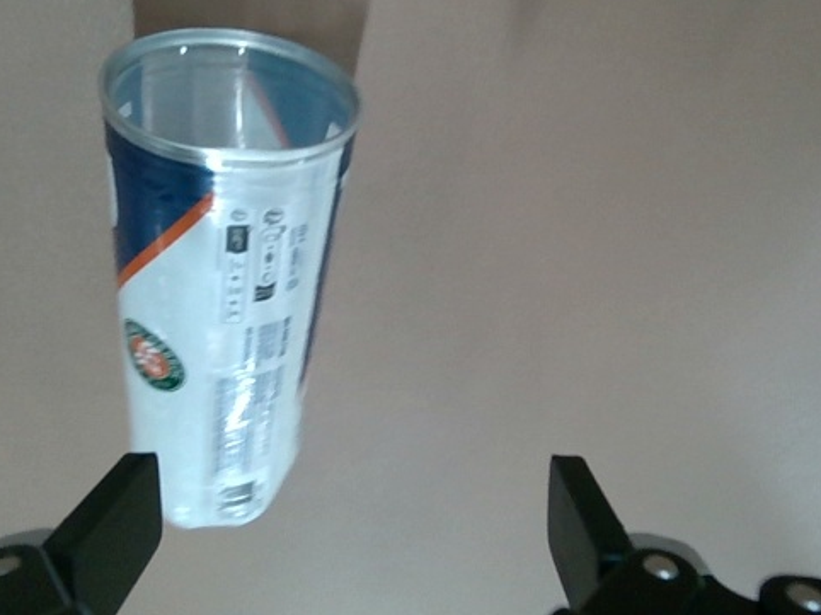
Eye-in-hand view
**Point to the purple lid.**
There isn't a purple lid in this view.

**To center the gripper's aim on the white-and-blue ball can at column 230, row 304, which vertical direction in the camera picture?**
up

